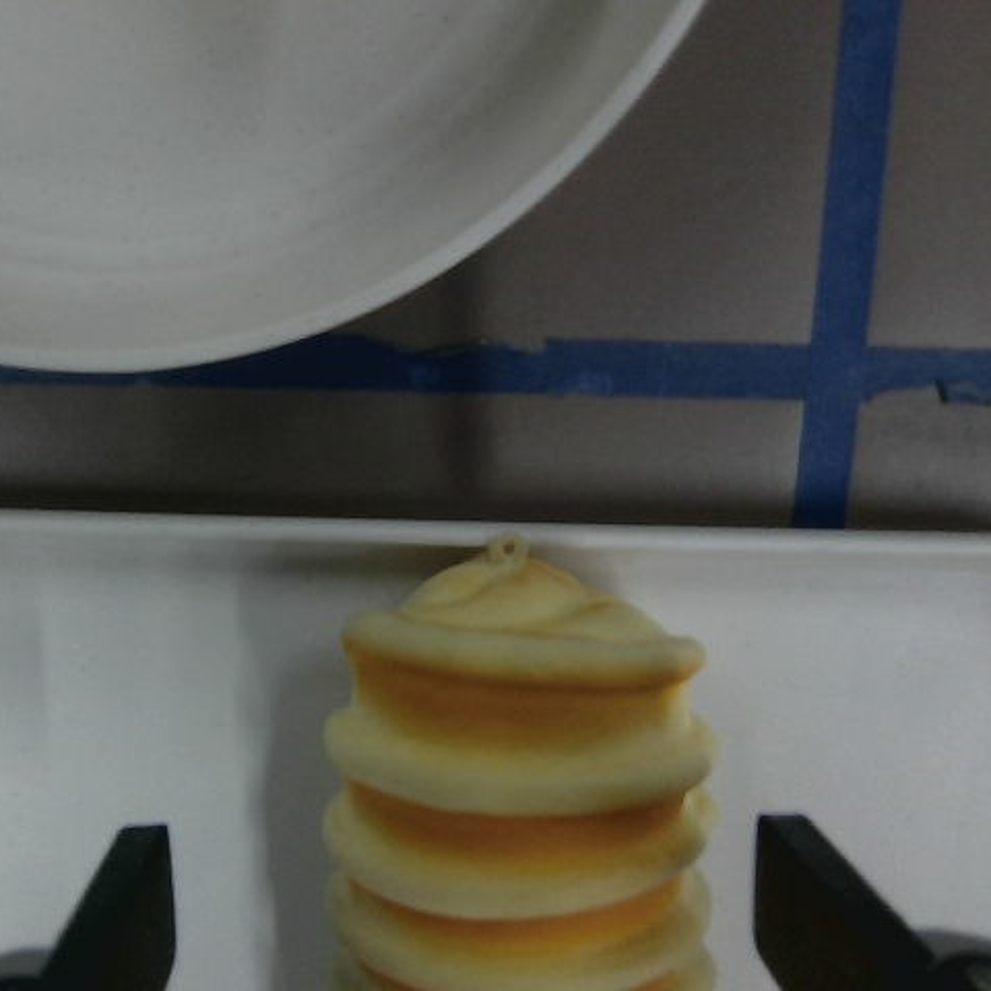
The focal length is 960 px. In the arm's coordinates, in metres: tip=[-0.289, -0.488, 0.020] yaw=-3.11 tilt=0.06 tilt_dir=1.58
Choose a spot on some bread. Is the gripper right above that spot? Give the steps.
Bread: pixel (517, 785)
Going straight down, the gripper lands at: (456, 841)
Offset right in the picture: about 0.008 m
Offset up in the picture: about 0.018 m
Picture right, in the arm's axes = (cos(yaw), sin(yaw)) = (cos(-3.11), sin(-3.11)) = (-1.000, -0.032)
Picture up, in the arm's axes = (-sin(yaw), cos(yaw)) = (0.032, -1.000)
Move = offset right * picture right + offset up * picture up = 0.008 * (-1.000, -0.032) + 0.018 * (0.032, -1.000) = (-0.007, -0.018) m
Goal = tip + move = (-0.289, -0.488) + (-0.007, -0.018) = (-0.296, -0.506) m
Distance to move = sqrt((-0.007)^2 + (-0.018)^2) = 0.019 m
Lined up (within 0.02 m)? 0.019 < 0.02, so yes
